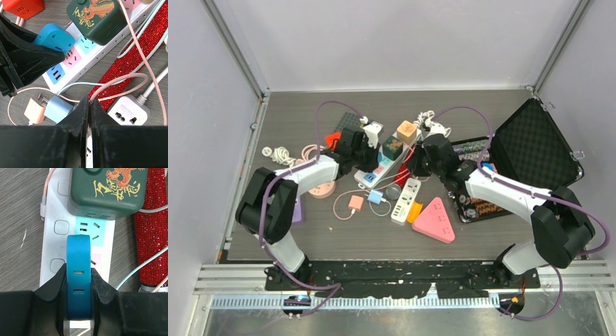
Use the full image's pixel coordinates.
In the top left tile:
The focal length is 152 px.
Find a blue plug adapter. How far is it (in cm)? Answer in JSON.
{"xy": [54, 38], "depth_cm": 21.5}
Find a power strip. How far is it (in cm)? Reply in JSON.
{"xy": [98, 52], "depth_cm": 24.6}
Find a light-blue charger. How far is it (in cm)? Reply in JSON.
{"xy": [57, 108], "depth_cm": 27.4}
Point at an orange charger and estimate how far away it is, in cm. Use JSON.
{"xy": [34, 110], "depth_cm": 31.2}
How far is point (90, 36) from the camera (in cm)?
18.9
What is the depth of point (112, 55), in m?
0.265
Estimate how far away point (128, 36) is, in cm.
25.3
